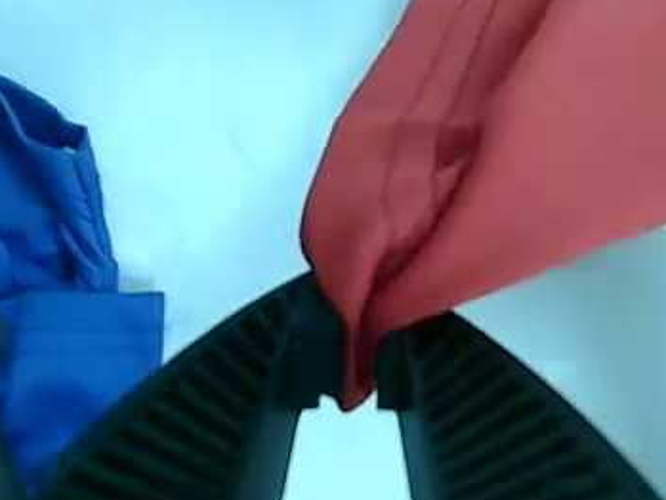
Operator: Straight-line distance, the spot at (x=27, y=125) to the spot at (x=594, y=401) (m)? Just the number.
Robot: 0.189
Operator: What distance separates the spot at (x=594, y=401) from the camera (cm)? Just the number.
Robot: 26.8
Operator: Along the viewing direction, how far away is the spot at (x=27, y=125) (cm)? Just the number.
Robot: 25.5
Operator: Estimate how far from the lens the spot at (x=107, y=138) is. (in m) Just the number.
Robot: 0.267
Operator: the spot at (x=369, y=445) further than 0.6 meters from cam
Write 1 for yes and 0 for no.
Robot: 0
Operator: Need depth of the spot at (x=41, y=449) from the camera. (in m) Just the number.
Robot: 0.268
